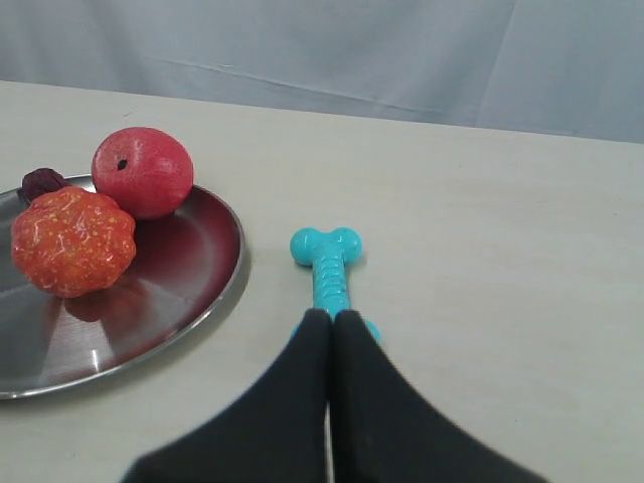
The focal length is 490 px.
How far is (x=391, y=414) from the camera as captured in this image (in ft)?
0.24

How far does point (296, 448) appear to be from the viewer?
2.39 inches

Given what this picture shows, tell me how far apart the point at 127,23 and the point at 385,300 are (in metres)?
0.82

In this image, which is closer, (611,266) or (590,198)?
(611,266)

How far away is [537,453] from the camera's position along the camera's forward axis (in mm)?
292

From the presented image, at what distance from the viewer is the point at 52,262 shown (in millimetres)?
353

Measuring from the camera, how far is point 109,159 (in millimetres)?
428

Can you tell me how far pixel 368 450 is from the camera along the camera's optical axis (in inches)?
2.42

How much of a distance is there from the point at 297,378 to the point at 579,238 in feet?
1.52

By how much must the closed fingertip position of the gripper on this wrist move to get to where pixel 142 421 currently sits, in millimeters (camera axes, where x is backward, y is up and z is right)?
(-181, -87, -109)

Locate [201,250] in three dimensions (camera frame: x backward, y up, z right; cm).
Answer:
(-43.3, -2.6, -10.4)

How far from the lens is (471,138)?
65.8 centimetres

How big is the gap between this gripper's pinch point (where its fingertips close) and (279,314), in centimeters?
26.2

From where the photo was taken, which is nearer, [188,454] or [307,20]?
[188,454]

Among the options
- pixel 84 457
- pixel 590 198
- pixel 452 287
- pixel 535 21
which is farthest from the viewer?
pixel 535 21

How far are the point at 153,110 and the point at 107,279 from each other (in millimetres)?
390

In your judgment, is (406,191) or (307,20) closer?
(406,191)

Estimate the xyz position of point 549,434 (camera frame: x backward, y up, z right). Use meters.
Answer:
(-0.303, -0.129, 0.138)

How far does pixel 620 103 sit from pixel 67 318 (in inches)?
36.15

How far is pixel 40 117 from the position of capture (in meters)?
0.67

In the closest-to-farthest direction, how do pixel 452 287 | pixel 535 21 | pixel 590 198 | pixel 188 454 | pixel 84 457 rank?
pixel 188 454, pixel 84 457, pixel 452 287, pixel 590 198, pixel 535 21

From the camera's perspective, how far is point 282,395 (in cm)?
7.7

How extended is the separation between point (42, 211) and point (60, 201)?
0.01 meters

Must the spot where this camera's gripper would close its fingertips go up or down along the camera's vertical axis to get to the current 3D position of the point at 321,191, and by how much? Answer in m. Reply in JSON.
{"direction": "up", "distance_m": 0.064}

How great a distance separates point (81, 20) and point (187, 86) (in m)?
0.22

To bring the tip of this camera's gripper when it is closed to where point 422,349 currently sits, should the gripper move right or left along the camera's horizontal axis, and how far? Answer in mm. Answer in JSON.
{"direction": "right", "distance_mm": 70}

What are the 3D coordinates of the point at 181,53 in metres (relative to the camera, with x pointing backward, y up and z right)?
(-0.994, 0.332, -0.278)
